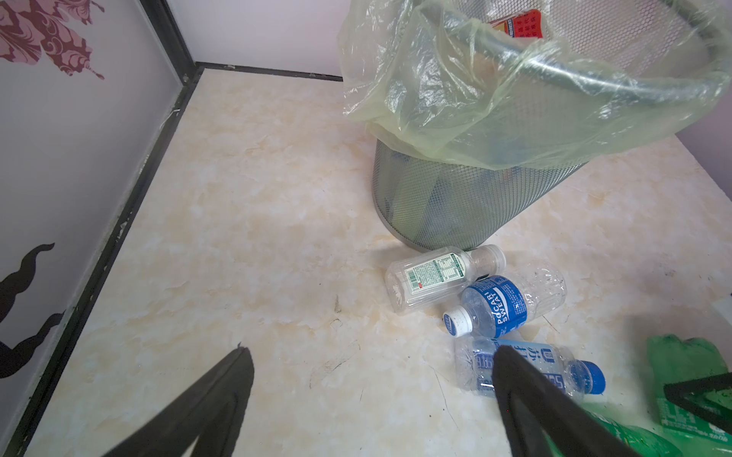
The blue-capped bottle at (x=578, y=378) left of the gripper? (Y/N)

N

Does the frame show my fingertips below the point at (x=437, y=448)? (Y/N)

N

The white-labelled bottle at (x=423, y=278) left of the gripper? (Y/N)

N

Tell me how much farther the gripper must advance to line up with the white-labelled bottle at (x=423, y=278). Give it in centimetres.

~18.1 cm

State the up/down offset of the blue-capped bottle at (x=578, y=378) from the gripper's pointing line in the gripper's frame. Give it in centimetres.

Down 18.4 cm

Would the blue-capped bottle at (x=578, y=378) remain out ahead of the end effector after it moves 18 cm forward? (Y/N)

N

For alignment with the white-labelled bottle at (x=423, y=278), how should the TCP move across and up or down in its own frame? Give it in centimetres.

Right 6.7 cm and down 11.0 cm

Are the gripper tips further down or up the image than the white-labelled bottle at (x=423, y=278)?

Down

